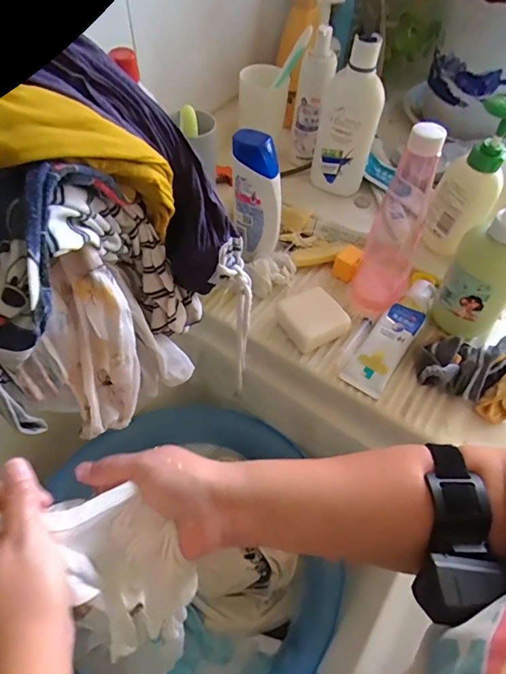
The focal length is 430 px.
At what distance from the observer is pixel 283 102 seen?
63.0 centimetres

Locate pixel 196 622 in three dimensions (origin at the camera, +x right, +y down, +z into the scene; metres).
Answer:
(-0.067, 0.339, 0.515)

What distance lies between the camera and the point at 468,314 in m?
0.467

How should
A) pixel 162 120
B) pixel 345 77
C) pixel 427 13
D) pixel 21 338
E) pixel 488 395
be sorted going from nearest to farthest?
pixel 21 338
pixel 162 120
pixel 488 395
pixel 345 77
pixel 427 13

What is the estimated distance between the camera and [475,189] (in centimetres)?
49.3

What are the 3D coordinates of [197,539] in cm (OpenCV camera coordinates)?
(-3.8, 14.0, 29.9)

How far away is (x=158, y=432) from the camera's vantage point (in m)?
0.622

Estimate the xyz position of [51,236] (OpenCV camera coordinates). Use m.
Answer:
(-0.092, -0.046, 0.198)

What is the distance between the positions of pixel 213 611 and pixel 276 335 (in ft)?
1.116

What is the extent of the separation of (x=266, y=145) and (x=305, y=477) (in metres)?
0.345

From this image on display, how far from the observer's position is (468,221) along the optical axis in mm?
519

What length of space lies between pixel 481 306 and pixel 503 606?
1.003ft

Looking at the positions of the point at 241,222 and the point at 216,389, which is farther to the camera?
the point at 216,389

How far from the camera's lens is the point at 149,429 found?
2.023 feet

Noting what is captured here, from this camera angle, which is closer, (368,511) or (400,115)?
(368,511)

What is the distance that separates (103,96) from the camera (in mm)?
227

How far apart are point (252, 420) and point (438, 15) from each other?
2.274 ft

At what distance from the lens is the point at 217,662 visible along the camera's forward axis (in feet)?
1.628

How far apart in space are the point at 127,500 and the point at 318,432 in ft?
0.948

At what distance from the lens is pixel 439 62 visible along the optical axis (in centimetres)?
67.8

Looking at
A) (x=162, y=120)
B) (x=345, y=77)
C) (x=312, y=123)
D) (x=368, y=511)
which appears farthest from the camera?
(x=312, y=123)

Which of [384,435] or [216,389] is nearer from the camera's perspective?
[384,435]

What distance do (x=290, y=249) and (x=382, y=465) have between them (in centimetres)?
36.8
